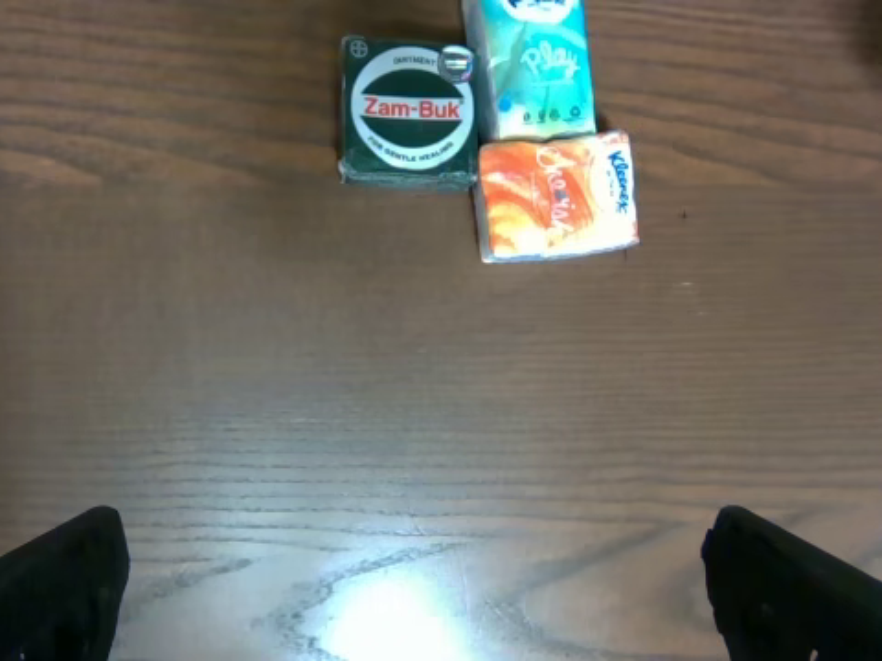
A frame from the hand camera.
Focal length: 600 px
How far should the jaws open to grab the orange tissue packet @ (557, 186) in mm? -> 74
teleop here, will the green Zam-Buk box @ (410, 120) fit between the pads at 100 millimeters open? (Y/N) -> Y
how far away is the teal packet @ (524, 33) from the camera in this shot
Report lengths in mm. -> 267
